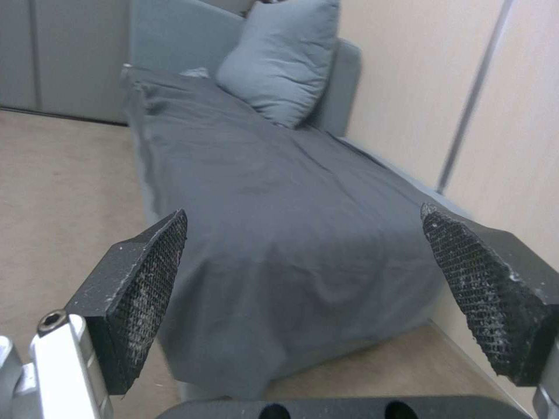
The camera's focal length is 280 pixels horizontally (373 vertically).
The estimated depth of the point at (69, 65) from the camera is 49.7in.
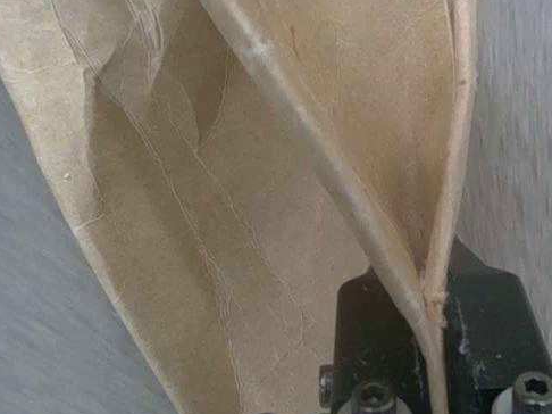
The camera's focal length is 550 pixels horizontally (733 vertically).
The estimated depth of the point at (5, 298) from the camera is 7.5in.
